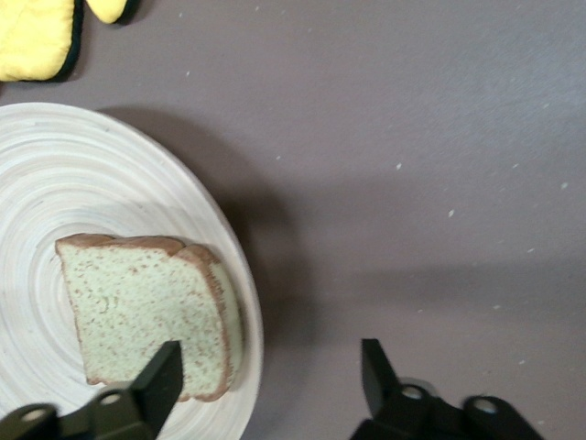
> Distance between end-effector fingertips and the bread at <141, 292>?
11.1 cm.
> How much should the claw move across and up or down to aim at the plate at <80, 171>?
Left: 13.7 cm and up: 8.4 cm.
> Along the approach axis only, how far from the fingertips to the plate at <80, 171>?
9.1 cm.
